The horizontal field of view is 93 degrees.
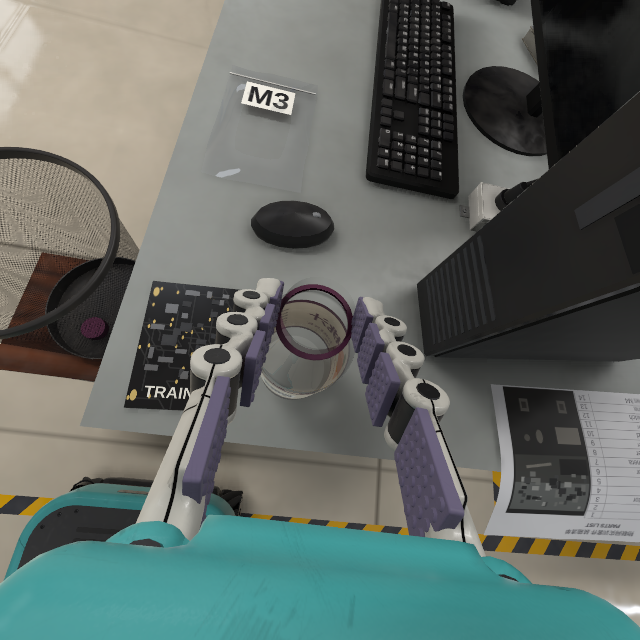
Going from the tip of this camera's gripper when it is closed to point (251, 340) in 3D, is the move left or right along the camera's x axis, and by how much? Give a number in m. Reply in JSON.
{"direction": "left", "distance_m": 0.023}

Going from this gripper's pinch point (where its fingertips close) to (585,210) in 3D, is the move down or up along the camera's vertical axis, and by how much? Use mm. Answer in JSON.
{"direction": "up", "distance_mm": 67}

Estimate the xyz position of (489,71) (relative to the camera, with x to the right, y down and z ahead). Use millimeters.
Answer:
(305, -447, 541)

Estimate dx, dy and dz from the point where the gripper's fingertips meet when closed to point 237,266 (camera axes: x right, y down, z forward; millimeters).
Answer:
(-100, -67, 218)

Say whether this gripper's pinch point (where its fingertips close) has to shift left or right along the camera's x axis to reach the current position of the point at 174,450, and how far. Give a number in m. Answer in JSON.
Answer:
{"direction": "left", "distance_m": 0.032}

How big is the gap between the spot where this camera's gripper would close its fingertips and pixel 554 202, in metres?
0.185

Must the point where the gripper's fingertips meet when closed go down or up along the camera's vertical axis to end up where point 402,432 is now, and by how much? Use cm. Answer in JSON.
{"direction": "down", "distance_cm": 3.6}

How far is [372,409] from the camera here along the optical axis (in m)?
0.114

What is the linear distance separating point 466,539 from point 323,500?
1075mm

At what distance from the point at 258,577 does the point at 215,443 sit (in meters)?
0.037

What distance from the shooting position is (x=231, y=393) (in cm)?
9.3

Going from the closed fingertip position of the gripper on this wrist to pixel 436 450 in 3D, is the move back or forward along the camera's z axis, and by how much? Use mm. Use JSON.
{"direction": "back", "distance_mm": 72}

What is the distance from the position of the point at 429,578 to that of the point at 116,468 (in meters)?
1.173

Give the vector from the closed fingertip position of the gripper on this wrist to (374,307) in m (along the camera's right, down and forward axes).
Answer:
(0.029, -0.008, 0.002)

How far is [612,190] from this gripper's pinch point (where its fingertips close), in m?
0.179

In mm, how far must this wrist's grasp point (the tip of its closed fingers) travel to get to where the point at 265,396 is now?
206

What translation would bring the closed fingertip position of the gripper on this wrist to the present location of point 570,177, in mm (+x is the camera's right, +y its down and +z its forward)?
(160, -92, 41)

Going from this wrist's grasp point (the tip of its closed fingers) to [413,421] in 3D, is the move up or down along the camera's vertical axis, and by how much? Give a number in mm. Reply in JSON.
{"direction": "down", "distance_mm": 29}

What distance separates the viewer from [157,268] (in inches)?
13.82

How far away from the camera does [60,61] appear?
132.1 centimetres
